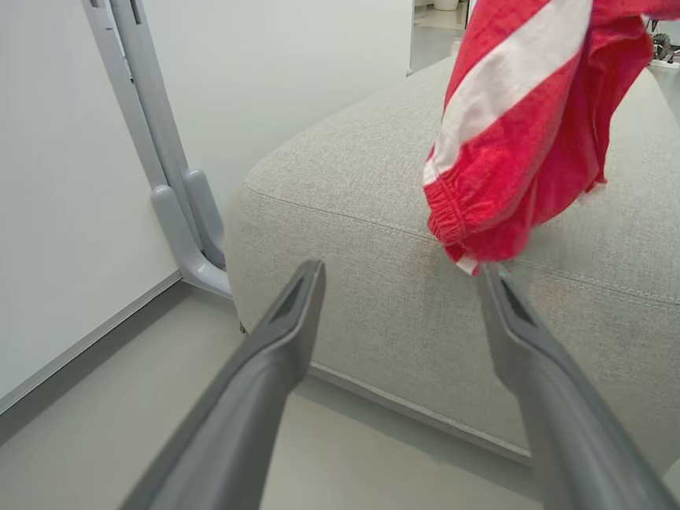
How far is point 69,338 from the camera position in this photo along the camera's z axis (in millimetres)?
599

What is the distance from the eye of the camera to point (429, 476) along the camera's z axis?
0.483m

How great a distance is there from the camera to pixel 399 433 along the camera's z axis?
0.533 meters

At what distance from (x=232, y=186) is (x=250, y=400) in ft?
2.515

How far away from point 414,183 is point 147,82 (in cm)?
45.8

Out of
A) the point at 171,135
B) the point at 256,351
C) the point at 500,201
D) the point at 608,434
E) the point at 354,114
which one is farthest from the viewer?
the point at 171,135

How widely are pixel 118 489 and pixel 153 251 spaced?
35.1 centimetres

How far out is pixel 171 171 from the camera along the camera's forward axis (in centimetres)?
67.0

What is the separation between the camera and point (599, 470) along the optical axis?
5.2cm

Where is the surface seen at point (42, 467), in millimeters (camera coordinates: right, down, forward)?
(-390, 279, 533)

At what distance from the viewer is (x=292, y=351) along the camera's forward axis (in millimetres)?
80

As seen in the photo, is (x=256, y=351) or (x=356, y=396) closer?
(x=256, y=351)

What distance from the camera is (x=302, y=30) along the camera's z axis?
2.744 feet

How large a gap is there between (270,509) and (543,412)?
50.8cm

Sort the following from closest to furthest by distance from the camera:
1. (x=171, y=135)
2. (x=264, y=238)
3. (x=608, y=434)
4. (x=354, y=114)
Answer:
1. (x=608, y=434)
2. (x=264, y=238)
3. (x=354, y=114)
4. (x=171, y=135)

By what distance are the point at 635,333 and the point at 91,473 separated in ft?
2.120

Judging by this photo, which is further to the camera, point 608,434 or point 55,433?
point 55,433

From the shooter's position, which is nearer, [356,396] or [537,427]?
[537,427]

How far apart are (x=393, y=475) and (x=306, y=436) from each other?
13.0cm

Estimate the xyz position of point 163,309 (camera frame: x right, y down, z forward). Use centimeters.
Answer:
(-32.5, 10.1, 75.6)

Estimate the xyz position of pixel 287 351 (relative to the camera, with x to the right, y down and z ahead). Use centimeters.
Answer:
(-1.0, 1.9, 7.9)

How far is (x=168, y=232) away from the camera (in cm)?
68.9

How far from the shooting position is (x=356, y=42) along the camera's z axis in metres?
1.015
